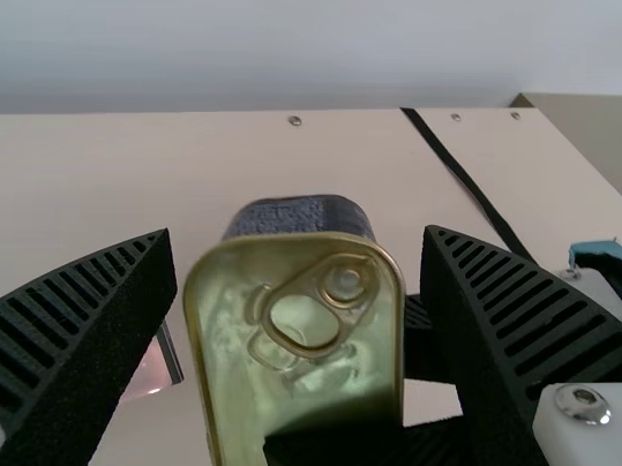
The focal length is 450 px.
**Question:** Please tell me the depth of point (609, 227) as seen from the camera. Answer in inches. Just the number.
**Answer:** 23.8

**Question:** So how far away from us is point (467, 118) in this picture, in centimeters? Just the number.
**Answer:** 64.5

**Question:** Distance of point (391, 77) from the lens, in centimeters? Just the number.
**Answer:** 60.7

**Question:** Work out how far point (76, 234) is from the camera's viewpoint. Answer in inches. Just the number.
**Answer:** 12.7

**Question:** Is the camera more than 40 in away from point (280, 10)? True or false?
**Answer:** False

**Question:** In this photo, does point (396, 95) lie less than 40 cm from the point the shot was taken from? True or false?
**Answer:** False

